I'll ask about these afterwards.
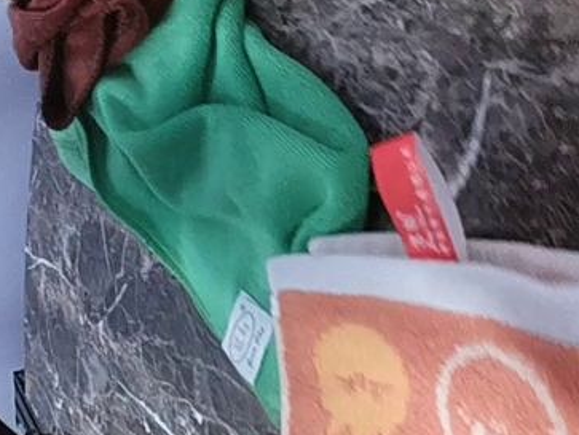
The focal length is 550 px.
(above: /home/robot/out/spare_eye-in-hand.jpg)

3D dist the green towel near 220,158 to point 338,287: 8 cm.
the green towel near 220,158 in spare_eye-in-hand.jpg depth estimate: 22 cm.
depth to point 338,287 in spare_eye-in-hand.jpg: 17 cm.
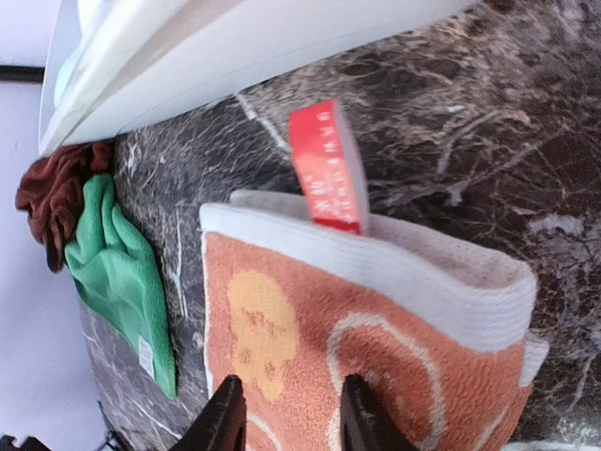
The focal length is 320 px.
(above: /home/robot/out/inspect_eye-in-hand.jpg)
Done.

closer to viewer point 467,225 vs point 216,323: Point 467,225.
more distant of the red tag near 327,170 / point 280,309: Point 280,309.
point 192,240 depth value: 18 cm.
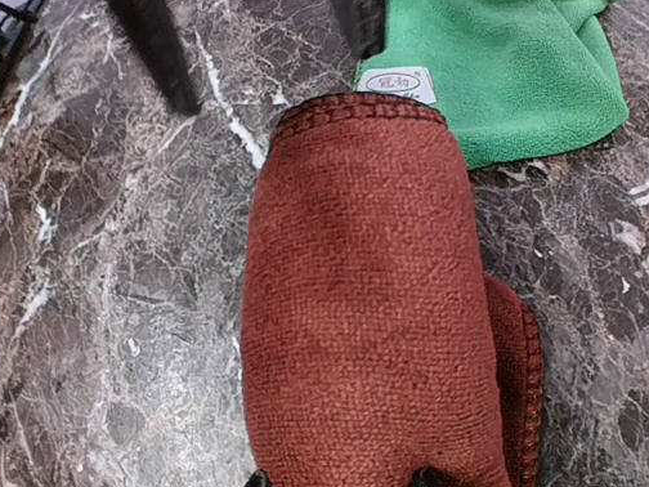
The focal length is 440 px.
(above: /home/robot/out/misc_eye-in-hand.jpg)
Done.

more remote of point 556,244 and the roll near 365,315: Point 556,244.
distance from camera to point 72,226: 19 cm.
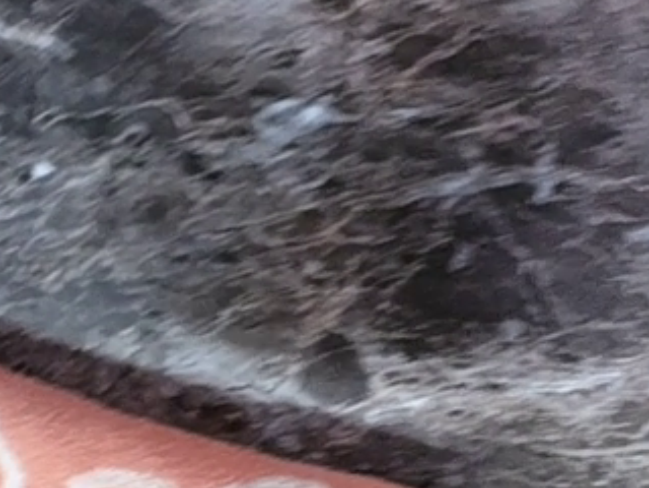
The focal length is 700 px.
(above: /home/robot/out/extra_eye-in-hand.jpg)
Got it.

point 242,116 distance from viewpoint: 14 cm.
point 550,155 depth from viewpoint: 15 cm.
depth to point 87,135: 14 cm.
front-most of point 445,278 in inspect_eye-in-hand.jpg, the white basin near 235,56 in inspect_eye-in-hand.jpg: Point 445,278 in inspect_eye-in-hand.jpg.
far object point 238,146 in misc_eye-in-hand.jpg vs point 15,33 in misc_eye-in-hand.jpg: Point 15,33 in misc_eye-in-hand.jpg.
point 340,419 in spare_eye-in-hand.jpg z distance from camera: 18 cm.
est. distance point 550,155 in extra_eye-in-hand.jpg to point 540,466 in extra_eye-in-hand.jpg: 7 cm.
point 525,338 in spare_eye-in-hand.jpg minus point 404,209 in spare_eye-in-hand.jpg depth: -2 cm.
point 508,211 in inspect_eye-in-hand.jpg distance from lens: 7 cm.
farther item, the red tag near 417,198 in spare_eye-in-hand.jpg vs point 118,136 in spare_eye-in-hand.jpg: Point 118,136 in spare_eye-in-hand.jpg.
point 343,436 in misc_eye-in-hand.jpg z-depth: 8 cm.
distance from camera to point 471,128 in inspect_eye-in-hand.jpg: 8 cm.
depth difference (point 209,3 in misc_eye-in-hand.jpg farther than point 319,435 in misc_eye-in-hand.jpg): 21 cm.
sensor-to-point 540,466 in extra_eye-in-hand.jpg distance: 16 cm.
